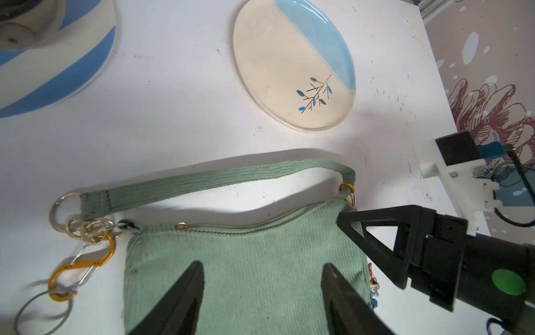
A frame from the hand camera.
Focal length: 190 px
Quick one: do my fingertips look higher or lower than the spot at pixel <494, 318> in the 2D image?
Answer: The fingertips are higher in the 2D image.
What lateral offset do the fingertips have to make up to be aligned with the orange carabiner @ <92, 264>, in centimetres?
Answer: The sideways correction needed to align the end effector with the orange carabiner @ <92, 264> is 15 centimetres to the left.
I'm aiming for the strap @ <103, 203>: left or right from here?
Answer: Horizontally, the strap @ <103, 203> is offset from the gripper to the left.
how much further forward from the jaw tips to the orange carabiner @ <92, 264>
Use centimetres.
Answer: The fingertips would draw even with the orange carabiner @ <92, 264> after a forward move of 4 centimetres.
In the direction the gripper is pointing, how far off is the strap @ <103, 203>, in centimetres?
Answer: Along the tool axis, the strap @ <103, 203> sits beyond the tool tip by 7 centimetres.
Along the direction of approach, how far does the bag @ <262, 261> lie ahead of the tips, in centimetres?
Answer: Looking down the gripper's axis, the fingertips are behind the bag @ <262, 261> by 7 centimetres.
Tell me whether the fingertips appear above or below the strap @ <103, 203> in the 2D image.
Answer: The fingertips appear below the strap @ <103, 203> in the 2D image.
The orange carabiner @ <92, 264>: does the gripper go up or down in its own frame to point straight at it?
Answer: To aim directly at the orange carabiner @ <92, 264>, the end effector must shift, in its own frame, down.
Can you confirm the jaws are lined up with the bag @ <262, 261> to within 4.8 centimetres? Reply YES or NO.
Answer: NO
